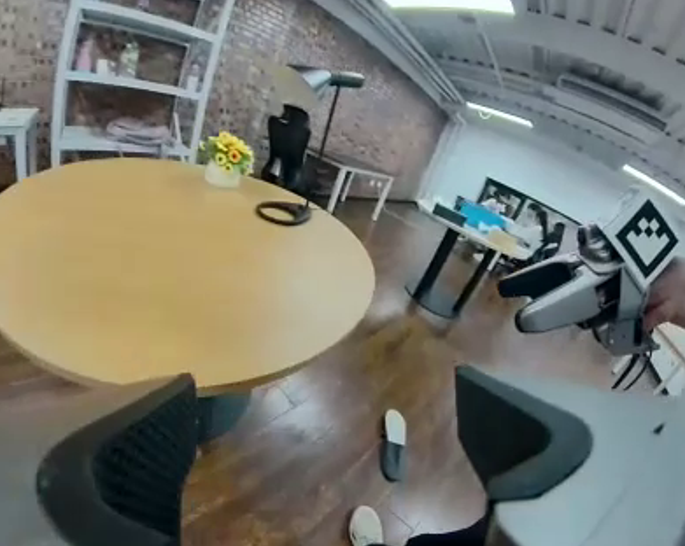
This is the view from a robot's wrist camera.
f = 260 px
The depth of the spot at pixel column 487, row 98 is 4750 millimetres.
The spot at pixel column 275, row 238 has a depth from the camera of 715 millimetres.
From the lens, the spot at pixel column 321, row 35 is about 2507 millimetres away.
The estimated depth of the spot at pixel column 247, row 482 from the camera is 825 millimetres.
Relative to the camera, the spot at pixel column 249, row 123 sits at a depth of 2619 millimetres.
